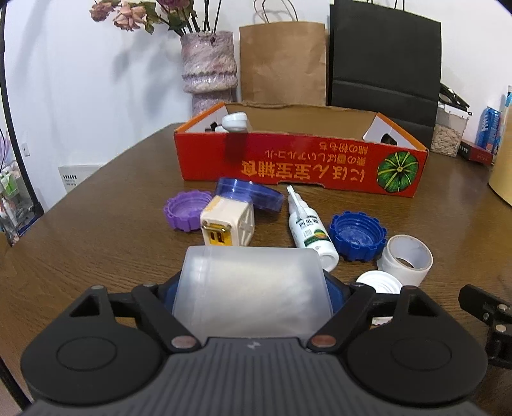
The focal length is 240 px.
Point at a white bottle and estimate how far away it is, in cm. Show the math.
Pixel: (309, 229)
Endpoints: (292, 238), (321, 222)
Size in pixels = √((321 − 292)² + (238 − 222)²) = 33 px
True size ≈ 2.8 cm
Distance = focal length × true size ÷ size in pixels = 240 × 2.8 ÷ 33 = 20.4 cm
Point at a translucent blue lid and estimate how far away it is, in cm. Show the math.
Pixel: (256, 195)
Endpoints: (217, 183), (282, 204)
Size in pixels = √((282 − 217)² + (204 − 183)²) = 68 px
True size ≈ 6.2 cm
Distance = focal length × true size ÷ size in pixels = 240 × 6.2 ÷ 68 = 21.9 cm
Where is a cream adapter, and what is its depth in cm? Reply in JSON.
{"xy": [228, 224], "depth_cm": 17.8}
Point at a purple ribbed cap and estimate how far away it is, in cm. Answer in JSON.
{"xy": [186, 213], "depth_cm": 22.3}
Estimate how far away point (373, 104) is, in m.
0.418
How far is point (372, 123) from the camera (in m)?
0.421
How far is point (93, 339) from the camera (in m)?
0.050
